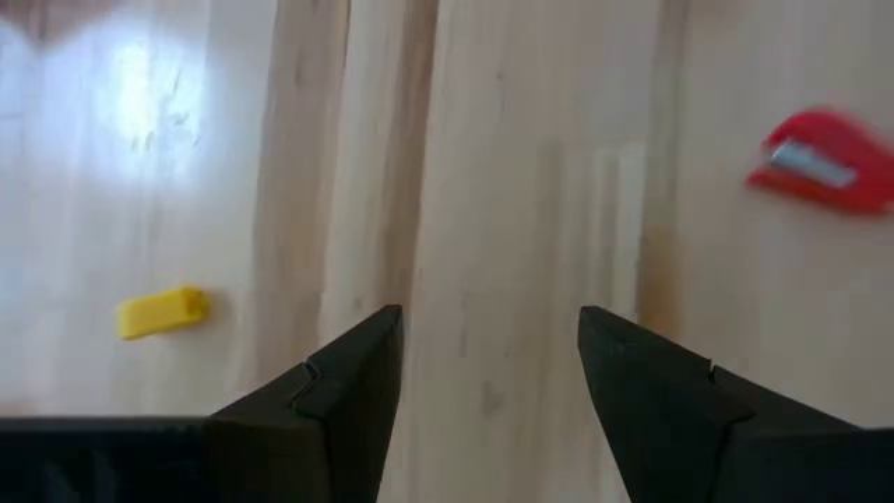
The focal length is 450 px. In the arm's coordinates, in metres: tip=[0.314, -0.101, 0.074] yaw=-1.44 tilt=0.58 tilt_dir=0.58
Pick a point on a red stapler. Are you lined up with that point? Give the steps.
Red stapler: at (830, 166)
Spot straight below the gripper: (527, 332)
Error right in the picture: about 0.095 m
Error up in the picture: about 0.048 m
Picture right, in the arm's axes = (cos(yaw), sin(yaw)) = (cos(-1.44), sin(-1.44)) = (0.130, -0.991)
Picture up, in the arm's axes = (-sin(yaw), cos(yaw)) = (0.991, 0.130)
Move = error right * picture right + error up * picture up = 0.095 * (0.130, -0.991) + 0.048 * (0.991, 0.130) = (0.060, -0.088) m
Target = tip + move = (0.314, -0.101) + (0.060, -0.088) = (0.374, -0.189) m
Distance to move = sqrt(0.060^2 + (-0.088)^2) = 0.107 m
Lined up (within 0.02 m)? 0.107 >= 0.02, so no
